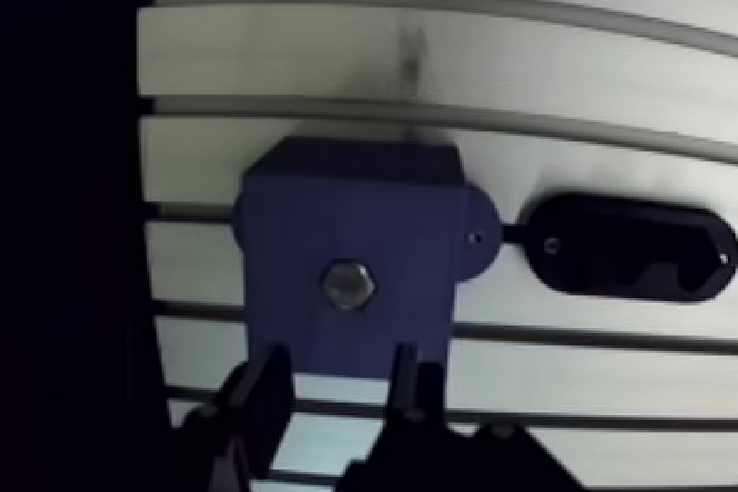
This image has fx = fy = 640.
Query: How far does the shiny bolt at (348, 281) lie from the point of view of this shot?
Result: 21.5 cm.
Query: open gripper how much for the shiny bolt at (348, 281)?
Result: 1.8 cm.
